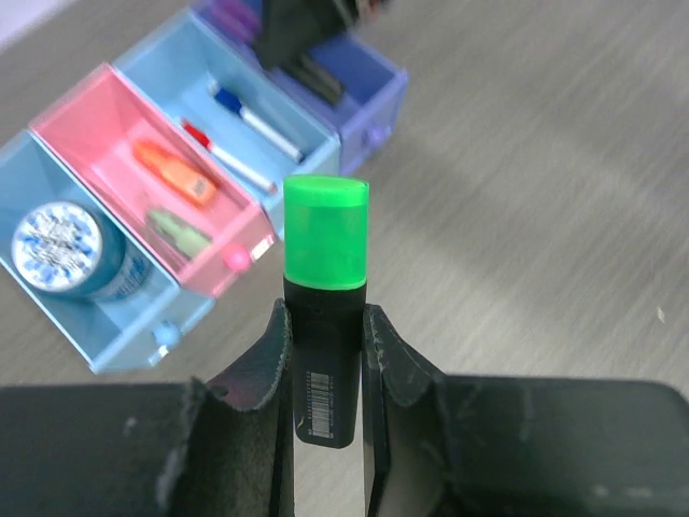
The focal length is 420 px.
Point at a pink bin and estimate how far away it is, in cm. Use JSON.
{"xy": [92, 126], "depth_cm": 34.0}
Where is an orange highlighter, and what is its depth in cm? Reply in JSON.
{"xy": [176, 172], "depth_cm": 35.4}
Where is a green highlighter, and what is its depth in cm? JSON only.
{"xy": [326, 207], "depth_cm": 11.9}
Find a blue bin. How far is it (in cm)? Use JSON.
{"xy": [130, 333], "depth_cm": 26.4}
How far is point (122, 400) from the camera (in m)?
0.033
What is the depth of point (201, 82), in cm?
39.1
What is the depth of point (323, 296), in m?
0.128
